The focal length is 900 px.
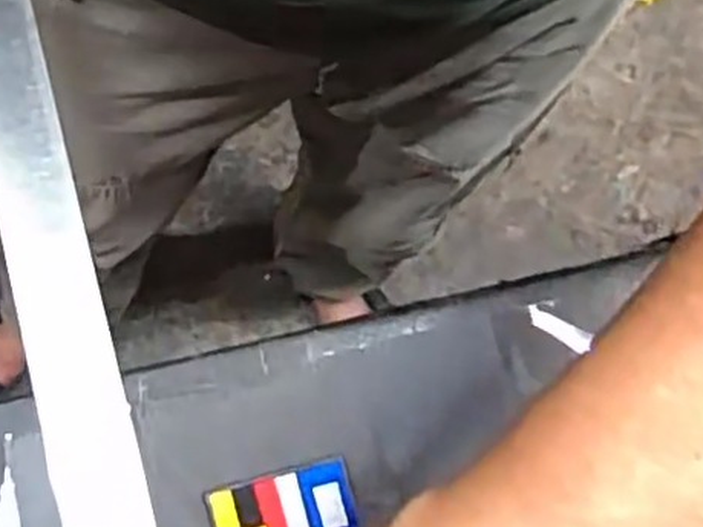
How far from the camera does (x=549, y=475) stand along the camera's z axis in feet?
0.575

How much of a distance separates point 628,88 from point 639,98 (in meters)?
0.022

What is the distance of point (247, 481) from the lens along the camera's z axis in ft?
1.004

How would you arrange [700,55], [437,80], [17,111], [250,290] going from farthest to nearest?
1. [700,55]
2. [250,290]
3. [437,80]
4. [17,111]

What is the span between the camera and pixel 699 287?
170mm

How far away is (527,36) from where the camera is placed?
488 millimetres

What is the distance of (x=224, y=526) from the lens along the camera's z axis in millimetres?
300

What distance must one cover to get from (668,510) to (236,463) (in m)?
0.169

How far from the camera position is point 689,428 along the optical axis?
0.550 ft

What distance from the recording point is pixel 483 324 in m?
0.329

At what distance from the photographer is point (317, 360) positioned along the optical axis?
0.321 meters

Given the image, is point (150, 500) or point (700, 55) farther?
point (700, 55)

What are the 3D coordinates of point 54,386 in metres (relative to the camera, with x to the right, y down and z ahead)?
(-0.105, 0.043, 0.306)

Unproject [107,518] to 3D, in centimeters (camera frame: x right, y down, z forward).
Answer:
(-8.3, 8.7, 29.7)

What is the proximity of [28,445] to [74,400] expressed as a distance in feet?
0.072

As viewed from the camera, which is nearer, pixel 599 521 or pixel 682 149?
pixel 599 521

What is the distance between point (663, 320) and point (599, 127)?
4.057 feet

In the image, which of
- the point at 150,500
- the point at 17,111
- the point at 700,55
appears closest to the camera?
the point at 150,500

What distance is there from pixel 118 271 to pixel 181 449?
0.932 meters

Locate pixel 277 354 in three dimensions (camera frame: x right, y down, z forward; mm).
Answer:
(-27, 33, 321)

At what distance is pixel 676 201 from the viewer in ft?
4.326

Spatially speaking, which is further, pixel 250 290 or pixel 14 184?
pixel 250 290

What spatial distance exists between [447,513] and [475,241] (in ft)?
3.561
